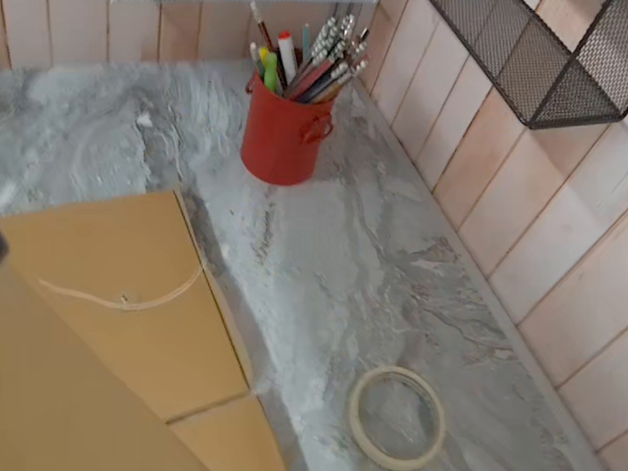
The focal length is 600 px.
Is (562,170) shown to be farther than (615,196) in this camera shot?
Yes

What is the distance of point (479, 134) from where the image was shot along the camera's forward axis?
0.727m

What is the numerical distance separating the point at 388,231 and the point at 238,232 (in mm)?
175

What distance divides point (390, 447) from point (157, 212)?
323mm

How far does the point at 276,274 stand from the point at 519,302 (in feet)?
0.967

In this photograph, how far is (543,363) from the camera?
0.666m

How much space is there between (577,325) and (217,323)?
0.382 metres

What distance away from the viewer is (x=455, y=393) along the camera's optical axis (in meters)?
0.585

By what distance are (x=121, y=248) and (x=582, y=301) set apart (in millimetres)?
478

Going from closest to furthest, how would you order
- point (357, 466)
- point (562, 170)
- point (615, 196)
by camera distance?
1. point (357, 466)
2. point (615, 196)
3. point (562, 170)

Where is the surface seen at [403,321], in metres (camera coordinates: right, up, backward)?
(0.095, -0.084, -0.623)

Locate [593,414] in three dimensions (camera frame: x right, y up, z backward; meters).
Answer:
(0.301, -0.179, -0.627)

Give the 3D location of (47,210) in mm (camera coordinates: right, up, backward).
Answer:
(-264, 23, -607)

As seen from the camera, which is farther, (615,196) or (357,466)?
(615,196)

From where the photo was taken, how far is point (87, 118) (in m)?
0.701

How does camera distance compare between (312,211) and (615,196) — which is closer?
(615,196)

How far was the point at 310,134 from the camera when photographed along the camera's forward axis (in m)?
0.657

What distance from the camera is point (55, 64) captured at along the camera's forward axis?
2.447 feet

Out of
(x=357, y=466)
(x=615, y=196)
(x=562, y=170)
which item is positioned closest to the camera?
(x=357, y=466)

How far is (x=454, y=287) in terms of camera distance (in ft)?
2.193

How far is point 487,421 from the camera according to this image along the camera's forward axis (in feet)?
1.878

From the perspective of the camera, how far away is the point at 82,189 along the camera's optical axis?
634mm

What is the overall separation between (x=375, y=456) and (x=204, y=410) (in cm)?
15.5
